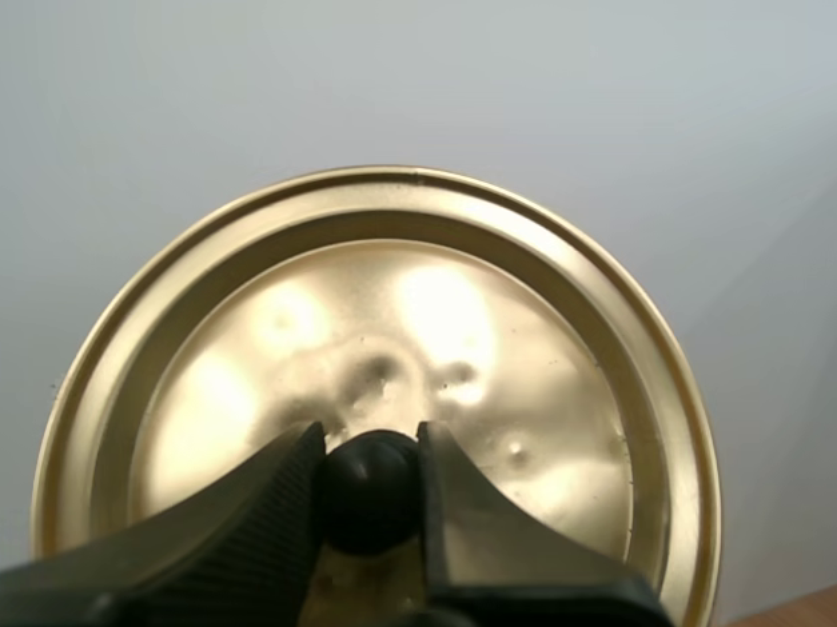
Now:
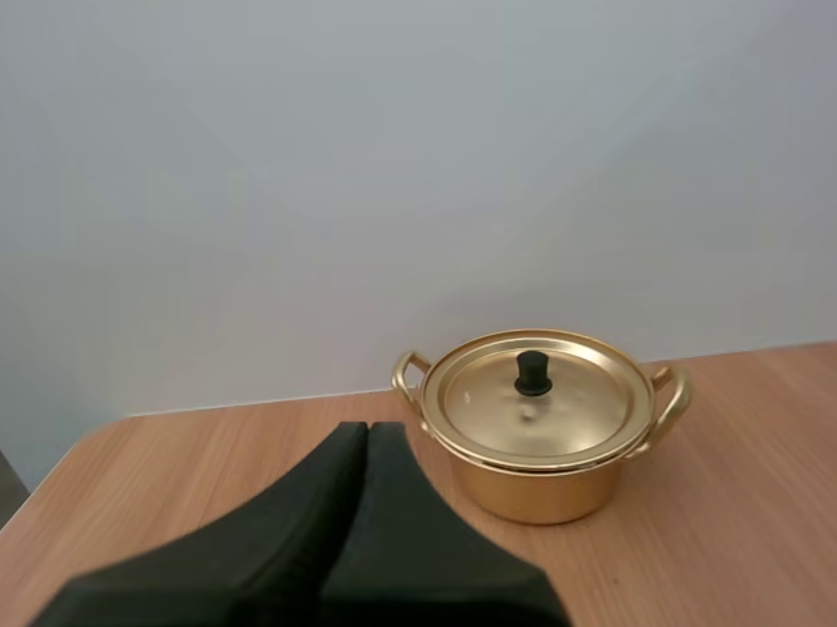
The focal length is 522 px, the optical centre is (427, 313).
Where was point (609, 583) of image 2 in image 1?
out of view
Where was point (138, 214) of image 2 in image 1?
out of view
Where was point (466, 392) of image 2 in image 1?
out of view
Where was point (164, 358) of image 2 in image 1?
out of view
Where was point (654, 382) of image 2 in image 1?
out of view
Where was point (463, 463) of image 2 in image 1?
out of view
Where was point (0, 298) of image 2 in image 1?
out of view
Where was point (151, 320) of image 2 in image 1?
out of view
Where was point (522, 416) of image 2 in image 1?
out of view
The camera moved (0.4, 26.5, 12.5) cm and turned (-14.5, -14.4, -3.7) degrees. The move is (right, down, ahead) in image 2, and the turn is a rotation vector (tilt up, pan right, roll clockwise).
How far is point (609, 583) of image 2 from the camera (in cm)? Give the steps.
In image 1: out of view, so can't triangulate
Depth by eye ≈ 30.3 cm
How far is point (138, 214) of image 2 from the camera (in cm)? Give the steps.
In image 1: out of view, so can't triangulate
Depth by eye ≈ 44.1 cm
